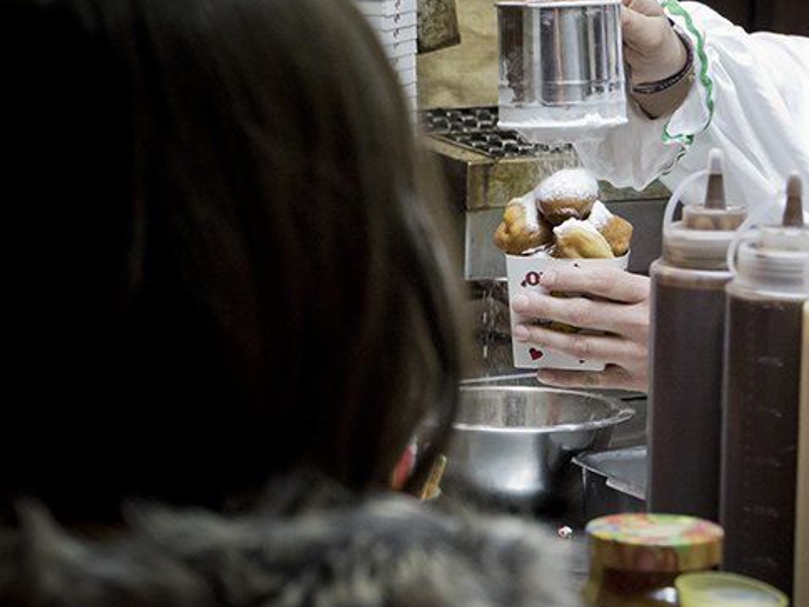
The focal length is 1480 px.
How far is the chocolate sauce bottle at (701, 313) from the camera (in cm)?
121.8
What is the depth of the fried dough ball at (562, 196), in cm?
224.6
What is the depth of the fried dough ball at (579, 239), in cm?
216.2
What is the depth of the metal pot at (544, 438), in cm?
158.0
